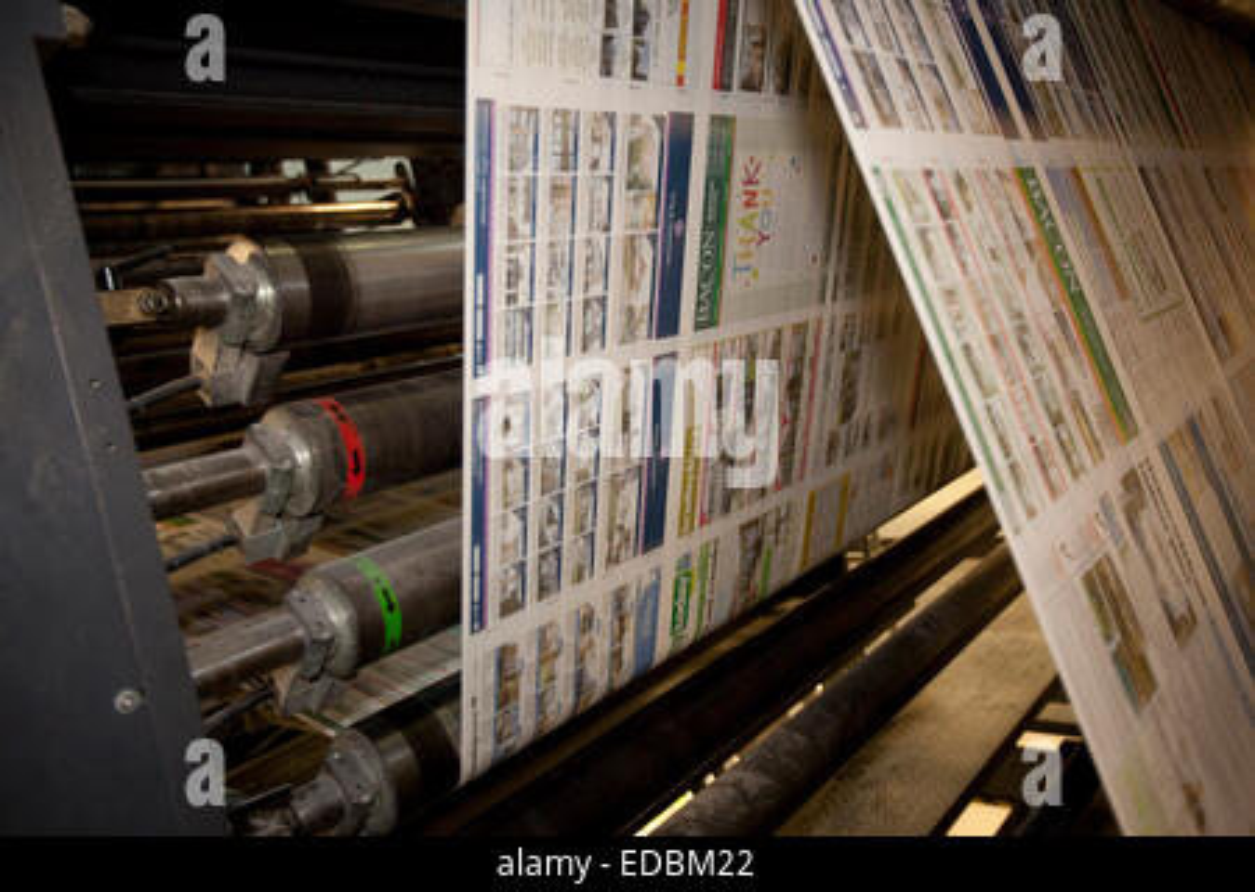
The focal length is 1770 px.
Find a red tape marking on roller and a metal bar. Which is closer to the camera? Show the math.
Red tape marking on roller: pixel (347, 447), depth ≈ 209.4 cm
Metal bar: pixel (698, 701), depth ≈ 233.6 cm
Compare the depths: 209.4 < 233.6
Closer to the camera: red tape marking on roller
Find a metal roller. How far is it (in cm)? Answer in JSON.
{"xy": [319, 461], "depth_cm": 206.1}
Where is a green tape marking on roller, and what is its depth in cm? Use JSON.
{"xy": [383, 600], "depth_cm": 204.1}
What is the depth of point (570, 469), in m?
2.030
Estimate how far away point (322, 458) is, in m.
2.063
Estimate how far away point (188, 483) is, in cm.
195.1
